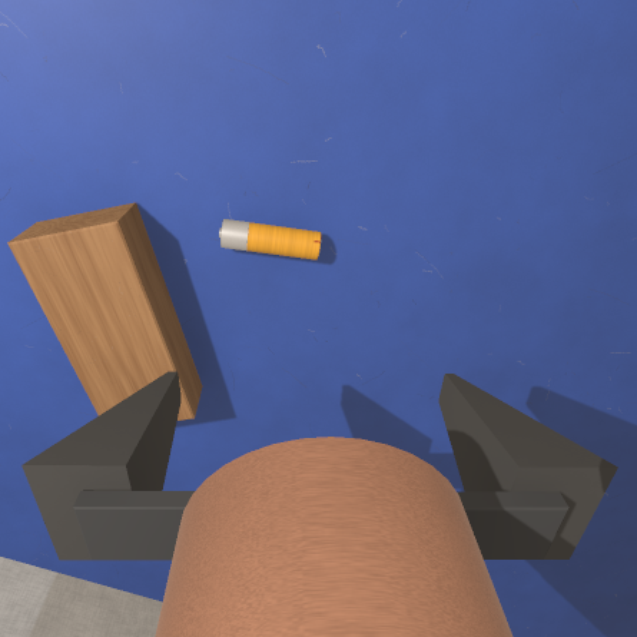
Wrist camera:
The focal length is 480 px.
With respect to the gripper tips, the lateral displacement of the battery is 1.7 centimetres to the left.
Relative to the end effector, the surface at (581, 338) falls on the right.
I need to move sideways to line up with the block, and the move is 9.7 centimetres to the left.
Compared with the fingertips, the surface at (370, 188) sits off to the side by 3.3 centimetres to the right.
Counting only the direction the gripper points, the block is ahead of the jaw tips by 7.1 centimetres.
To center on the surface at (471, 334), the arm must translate right.
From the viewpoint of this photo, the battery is 24.1 centimetres away.
